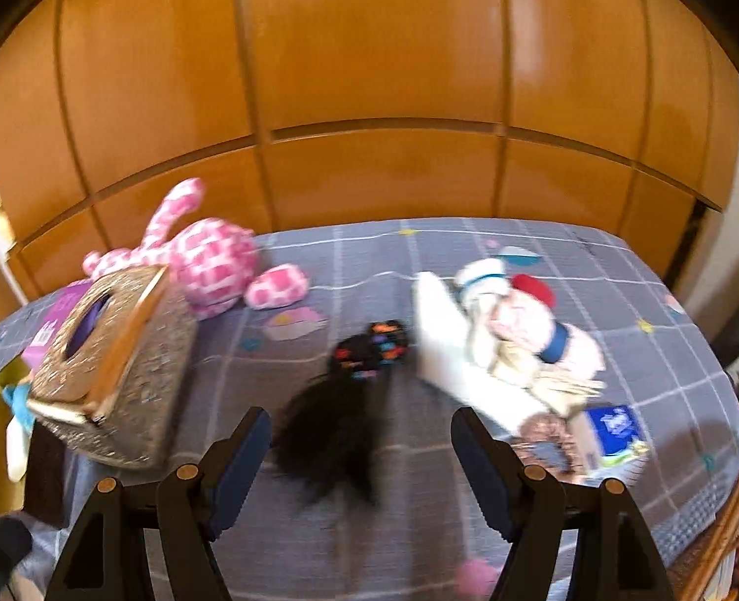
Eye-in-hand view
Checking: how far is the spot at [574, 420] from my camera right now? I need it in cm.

19.1

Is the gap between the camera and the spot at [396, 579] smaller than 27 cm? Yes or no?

Yes.

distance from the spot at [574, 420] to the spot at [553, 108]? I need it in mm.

509

